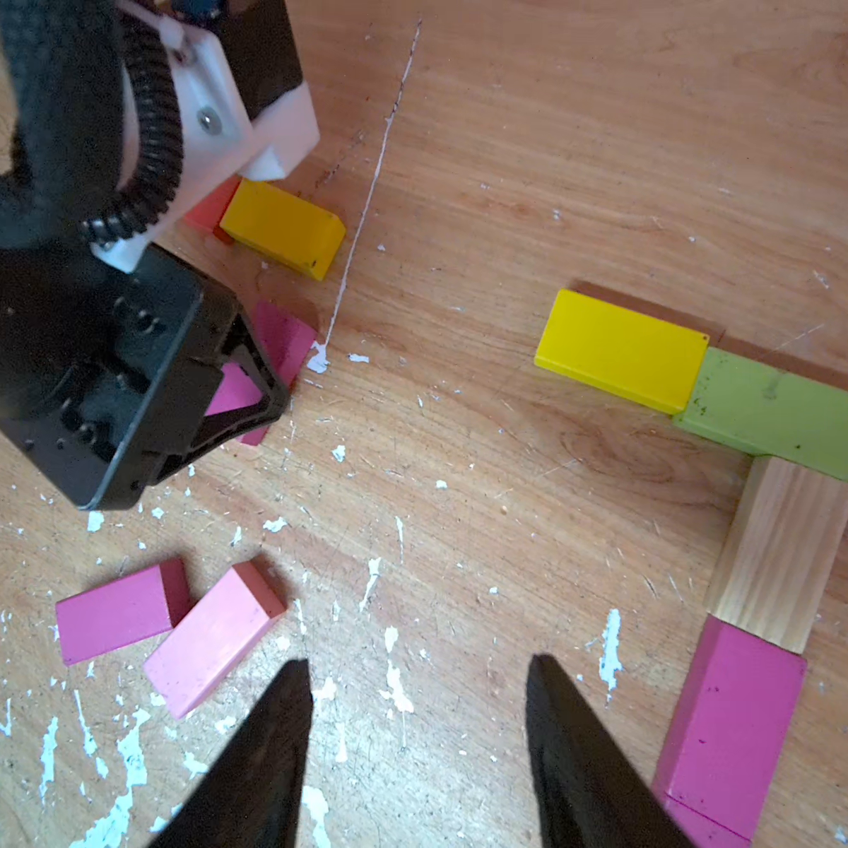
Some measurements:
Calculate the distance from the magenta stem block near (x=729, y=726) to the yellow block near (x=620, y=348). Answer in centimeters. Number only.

13.5

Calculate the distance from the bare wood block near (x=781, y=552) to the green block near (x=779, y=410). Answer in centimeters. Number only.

4.9

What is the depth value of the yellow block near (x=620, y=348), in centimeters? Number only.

19.3

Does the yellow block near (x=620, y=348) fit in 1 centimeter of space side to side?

no

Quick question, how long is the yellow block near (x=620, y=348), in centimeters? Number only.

6.1

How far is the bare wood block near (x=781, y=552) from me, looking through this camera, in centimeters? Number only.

17.4

